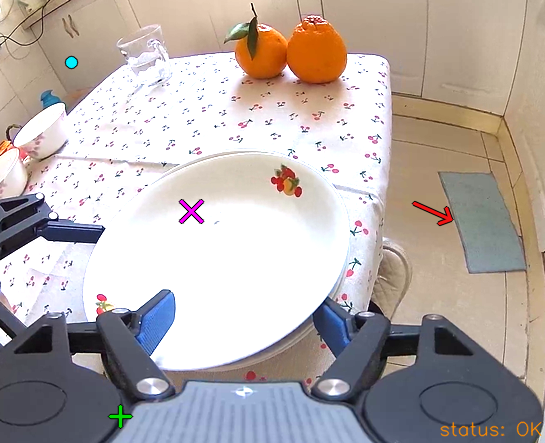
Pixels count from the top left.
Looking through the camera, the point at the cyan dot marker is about 137.2cm away.
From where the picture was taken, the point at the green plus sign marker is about 4.3cm away.
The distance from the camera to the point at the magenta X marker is 22.6cm.
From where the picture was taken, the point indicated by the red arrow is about 84.8cm away.
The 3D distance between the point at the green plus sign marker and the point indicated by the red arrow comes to 99.9cm.
